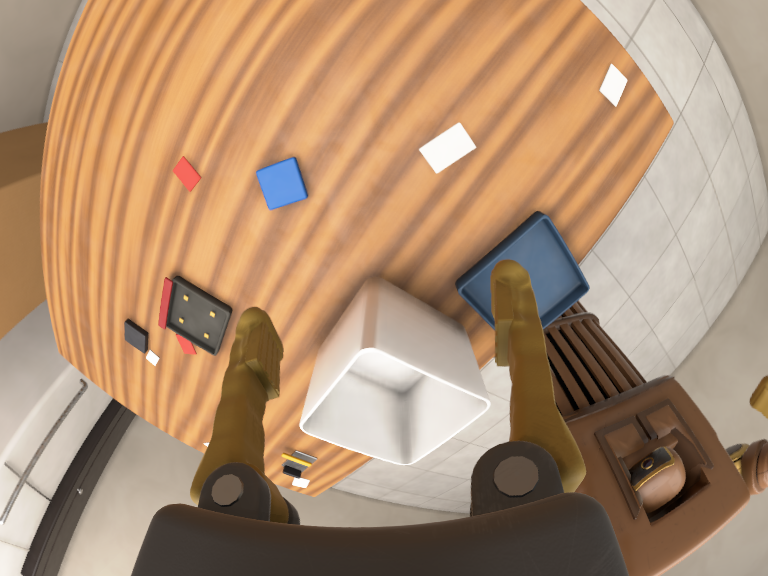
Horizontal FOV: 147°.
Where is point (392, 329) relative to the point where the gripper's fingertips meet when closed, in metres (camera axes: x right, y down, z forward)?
(0.010, 0.030, 0.151)

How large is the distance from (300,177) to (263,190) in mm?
46

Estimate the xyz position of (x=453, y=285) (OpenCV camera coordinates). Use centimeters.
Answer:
(8.9, -0.3, 37.7)

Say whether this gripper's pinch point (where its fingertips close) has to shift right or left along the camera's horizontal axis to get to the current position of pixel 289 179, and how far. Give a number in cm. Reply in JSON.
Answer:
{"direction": "left", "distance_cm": 10.1}

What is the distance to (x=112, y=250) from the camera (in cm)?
34.8

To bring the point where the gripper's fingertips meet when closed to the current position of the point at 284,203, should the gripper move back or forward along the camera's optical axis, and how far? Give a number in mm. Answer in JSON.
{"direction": "forward", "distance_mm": 181}

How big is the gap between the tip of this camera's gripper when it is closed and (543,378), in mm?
81

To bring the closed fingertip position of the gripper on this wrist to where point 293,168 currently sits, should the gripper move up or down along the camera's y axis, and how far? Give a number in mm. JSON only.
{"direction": "up", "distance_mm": 139}

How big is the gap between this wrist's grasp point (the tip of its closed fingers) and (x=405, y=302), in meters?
0.22

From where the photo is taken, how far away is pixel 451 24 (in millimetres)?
226

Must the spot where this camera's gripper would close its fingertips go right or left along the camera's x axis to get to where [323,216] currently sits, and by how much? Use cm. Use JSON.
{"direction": "left", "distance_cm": 6.7}

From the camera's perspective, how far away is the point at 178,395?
50.7cm

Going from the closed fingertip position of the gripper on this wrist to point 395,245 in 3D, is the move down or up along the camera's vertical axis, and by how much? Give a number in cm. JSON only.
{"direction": "up", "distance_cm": 6.0}

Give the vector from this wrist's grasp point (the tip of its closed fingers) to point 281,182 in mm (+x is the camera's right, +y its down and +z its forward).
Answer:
(-111, -127, 169)

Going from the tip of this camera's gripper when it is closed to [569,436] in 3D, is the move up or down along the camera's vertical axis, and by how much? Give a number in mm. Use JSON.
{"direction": "down", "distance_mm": 23}

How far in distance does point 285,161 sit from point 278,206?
0.05 meters

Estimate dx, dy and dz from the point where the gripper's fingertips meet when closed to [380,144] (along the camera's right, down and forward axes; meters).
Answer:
(-0.001, -0.163, 0.160)

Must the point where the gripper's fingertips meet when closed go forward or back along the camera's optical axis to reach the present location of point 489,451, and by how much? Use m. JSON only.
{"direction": "back", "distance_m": 0.082}

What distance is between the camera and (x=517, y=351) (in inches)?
3.22

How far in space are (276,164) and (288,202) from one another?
0.150ft
